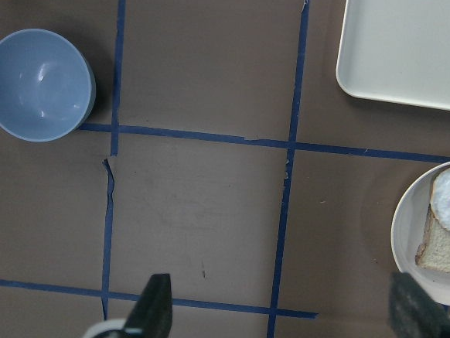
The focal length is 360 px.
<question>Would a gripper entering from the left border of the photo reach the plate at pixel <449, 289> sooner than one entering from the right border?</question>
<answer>No.</answer>
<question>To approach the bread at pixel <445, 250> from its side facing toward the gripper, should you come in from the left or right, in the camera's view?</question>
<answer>Left.</answer>
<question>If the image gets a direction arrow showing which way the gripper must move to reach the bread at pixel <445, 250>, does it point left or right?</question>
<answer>Right.</answer>
